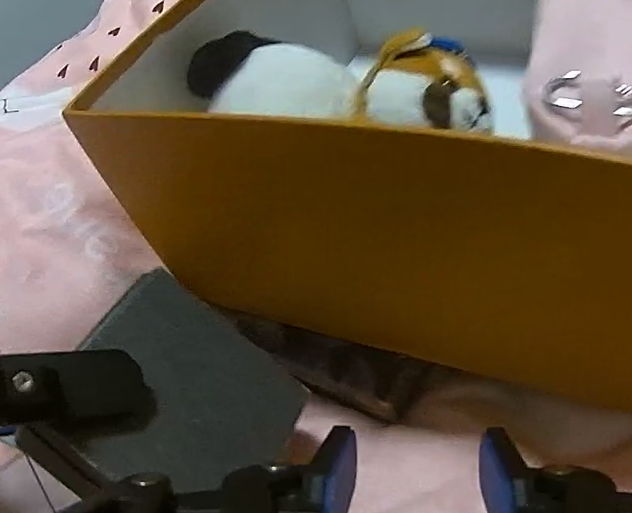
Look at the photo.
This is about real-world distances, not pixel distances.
The segment joining the spot at pixel (575, 137) and the spot at pixel (338, 455) has a length of 6.9 in.
Of the spot at pixel (575, 137) and the spot at pixel (308, 69), the lower depth value goes to the spot at pixel (575, 137).
The camera's distance to the spot at pixel (338, 455) comes out to 4.3 in.
In the depth comparison of the spot at pixel (613, 219) and the spot at pixel (356, 223), the closer one is the spot at pixel (613, 219).
From the viewpoint of this photo, the spot at pixel (388, 336) is 8.6 in away.
Relative to the camera, the spot at pixel (321, 381) sits at a depth of 9.4 in.
Between the spot at pixel (613, 219) and the spot at pixel (321, 381), the distance is 5.7 in.
